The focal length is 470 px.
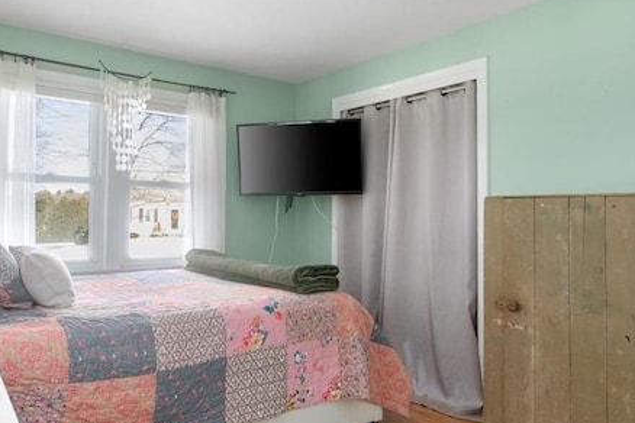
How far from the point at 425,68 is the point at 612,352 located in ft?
6.78

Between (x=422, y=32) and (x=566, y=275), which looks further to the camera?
(x=422, y=32)

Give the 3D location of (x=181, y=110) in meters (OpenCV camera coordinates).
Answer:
(-1.07, -0.79, 3.65)

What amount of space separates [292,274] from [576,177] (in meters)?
1.60

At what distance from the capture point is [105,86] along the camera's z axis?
10.6 feet

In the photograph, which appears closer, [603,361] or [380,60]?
[603,361]

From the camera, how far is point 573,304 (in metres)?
2.29

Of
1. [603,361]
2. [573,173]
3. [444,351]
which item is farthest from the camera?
[444,351]

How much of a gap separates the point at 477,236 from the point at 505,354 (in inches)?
31.7

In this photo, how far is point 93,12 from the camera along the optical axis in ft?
9.00

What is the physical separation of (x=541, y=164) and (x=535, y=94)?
0.40 m

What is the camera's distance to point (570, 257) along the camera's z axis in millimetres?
2312

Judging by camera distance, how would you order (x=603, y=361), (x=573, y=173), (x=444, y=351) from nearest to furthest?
1. (x=603, y=361)
2. (x=573, y=173)
3. (x=444, y=351)

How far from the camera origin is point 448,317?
3146 mm

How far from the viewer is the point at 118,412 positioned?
167 cm

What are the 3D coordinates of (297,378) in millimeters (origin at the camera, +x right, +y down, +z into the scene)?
(-97, 796, 2238)

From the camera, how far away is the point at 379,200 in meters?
3.65

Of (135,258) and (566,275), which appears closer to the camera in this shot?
(566,275)

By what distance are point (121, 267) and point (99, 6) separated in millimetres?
1731

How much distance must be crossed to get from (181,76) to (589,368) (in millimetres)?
3206

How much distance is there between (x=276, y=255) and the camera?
424cm

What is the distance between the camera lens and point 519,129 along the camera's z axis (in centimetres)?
290

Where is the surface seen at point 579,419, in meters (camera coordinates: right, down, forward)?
(1.17, 0.94, 2.23)
